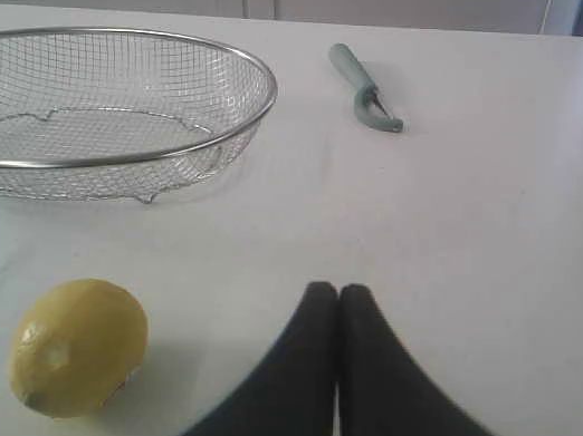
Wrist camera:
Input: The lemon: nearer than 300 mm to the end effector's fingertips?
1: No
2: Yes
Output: 2
